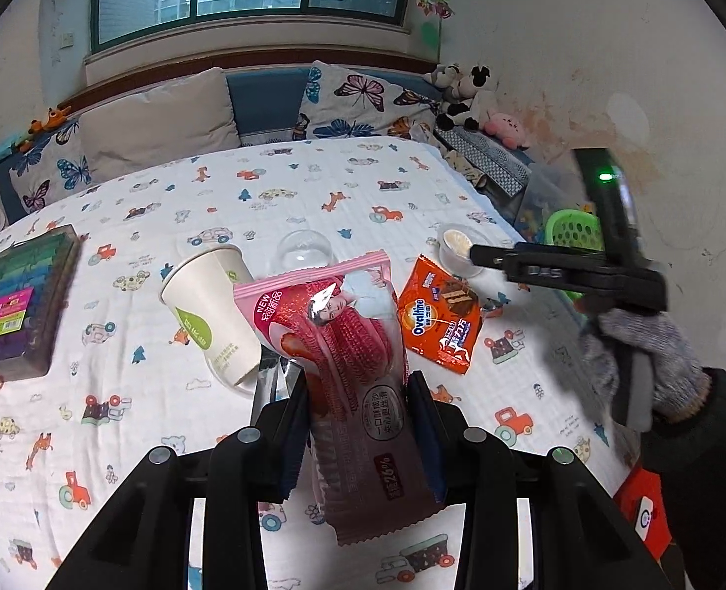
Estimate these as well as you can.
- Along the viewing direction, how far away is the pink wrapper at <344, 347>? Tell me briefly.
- Close to 11.2 cm.
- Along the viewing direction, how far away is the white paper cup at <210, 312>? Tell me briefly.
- Close to 17.6 cm.
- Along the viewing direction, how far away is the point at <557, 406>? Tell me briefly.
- Close to 23.7 cm.
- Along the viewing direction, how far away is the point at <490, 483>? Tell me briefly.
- Close to 6.0 cm.
